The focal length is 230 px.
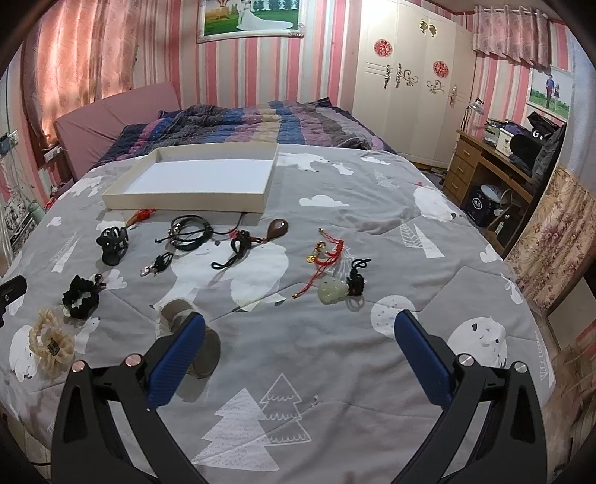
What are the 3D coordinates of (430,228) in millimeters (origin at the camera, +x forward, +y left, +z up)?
(345, -225, 28)

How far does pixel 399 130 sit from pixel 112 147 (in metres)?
2.891

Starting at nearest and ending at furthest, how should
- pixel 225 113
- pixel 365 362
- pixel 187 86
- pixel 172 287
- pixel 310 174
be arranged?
pixel 365 362 → pixel 172 287 → pixel 310 174 → pixel 225 113 → pixel 187 86

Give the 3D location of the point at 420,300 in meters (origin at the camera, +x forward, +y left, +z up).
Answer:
(0.238, -0.143, -0.066)

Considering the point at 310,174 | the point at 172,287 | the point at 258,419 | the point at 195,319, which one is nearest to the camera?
the point at 195,319

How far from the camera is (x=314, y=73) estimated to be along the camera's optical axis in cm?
229.8

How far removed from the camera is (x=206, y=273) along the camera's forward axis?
0.248 meters

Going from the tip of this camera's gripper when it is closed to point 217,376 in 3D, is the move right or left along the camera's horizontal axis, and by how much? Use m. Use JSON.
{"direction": "left", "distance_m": 0.070}

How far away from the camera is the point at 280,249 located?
0.286 meters

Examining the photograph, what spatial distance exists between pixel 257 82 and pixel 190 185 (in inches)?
108.58

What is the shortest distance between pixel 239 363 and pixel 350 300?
130mm

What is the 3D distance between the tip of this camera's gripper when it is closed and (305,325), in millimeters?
92

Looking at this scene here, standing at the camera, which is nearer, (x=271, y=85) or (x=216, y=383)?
(x=216, y=383)

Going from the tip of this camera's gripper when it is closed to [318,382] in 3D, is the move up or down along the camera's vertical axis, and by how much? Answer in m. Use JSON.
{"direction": "down", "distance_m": 0.080}

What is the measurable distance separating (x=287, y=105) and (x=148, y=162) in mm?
2332

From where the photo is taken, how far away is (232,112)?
1.662 metres

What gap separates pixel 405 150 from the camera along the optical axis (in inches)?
95.82

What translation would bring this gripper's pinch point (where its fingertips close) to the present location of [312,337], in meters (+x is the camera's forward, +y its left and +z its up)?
(0.073, -0.012, -0.050)

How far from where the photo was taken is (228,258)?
0.268m

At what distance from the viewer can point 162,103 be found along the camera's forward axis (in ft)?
6.563

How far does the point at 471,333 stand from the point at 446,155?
3126 mm

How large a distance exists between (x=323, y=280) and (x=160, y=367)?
0.204 meters

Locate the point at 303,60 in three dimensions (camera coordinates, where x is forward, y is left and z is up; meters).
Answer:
(2.165, -0.062, 2.281)

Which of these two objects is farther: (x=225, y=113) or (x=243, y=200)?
(x=225, y=113)

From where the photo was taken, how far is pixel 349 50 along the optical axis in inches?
75.97

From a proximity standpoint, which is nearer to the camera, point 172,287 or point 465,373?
point 465,373

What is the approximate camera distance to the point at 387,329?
0.209m
